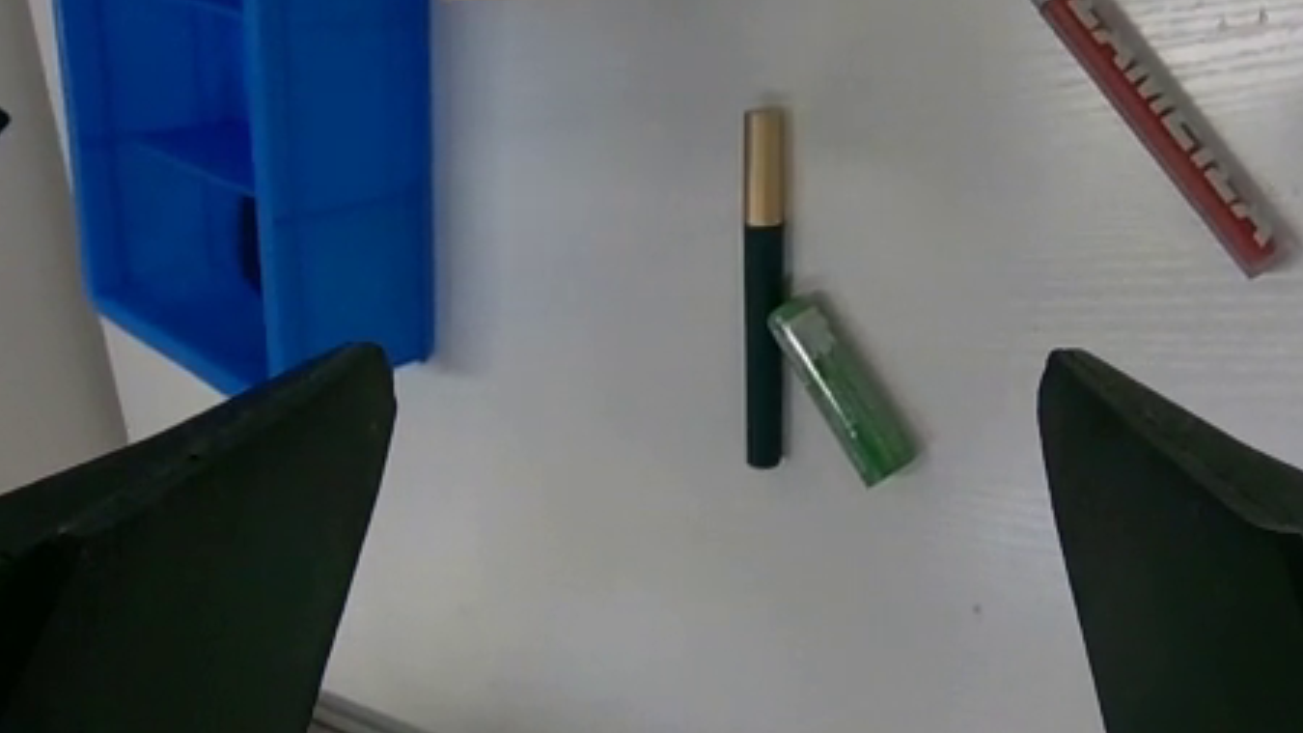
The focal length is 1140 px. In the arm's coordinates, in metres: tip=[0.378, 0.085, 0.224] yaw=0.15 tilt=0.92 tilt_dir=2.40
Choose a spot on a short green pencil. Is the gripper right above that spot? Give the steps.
Short green pencil: pixel (849, 392)
Spot straight below the gripper: (1217, 182)
Gap right in the image ≈ -0.114 m
Gap up in the image ≈ -0.083 m
Image right, in the arm's axes = (cos(yaw), sin(yaw)) = (cos(0.15), sin(0.15)) = (0.989, 0.149)
Image up, in the arm's axes = (-sin(yaw), cos(yaw)) = (-0.149, 0.989)
Move = gap right · image right + gap up · image up = -0.114 · (0.989, 0.149) + (-0.083) · (-0.149, 0.989) = (-0.100, -0.099) m
New position = tip + move = (0.378, 0.085) + (-0.100, -0.099) = (0.278, -0.014) m
Distance to move = √((-0.100)² + (-0.099)²) = 0.141 m
Lined up (within 0.02 m)? 0.141 ≥ 0.02, so no
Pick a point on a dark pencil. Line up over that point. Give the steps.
Dark pencil: pixel (765, 128)
Spot straight below the gripper: (1217, 182)
Gap right in the image ≈ -0.151 m
Gap up in the image ≈ 0.003 m
Image right, in the arm's axes = (cos(yaw), sin(yaw)) = (cos(0.15), sin(0.15)) = (0.989, 0.149)
Image up, in the arm's axes = (-sin(yaw), cos(yaw)) = (-0.149, 0.989)
Move = gap right · image right + gap up · image up = -0.151 · (0.989, 0.149) + 0.003 · (-0.149, 0.989) = (-0.150, -0.020) m
New position = tip + move = (0.378, 0.085) + (-0.150, -0.020) = (0.228, 0.065) m
Distance to move = √((-0.150)² + (-0.020)²) = 0.151 m
Lined up before moving (within 0.02 m)? 0.151 ≥ 0.02, so no
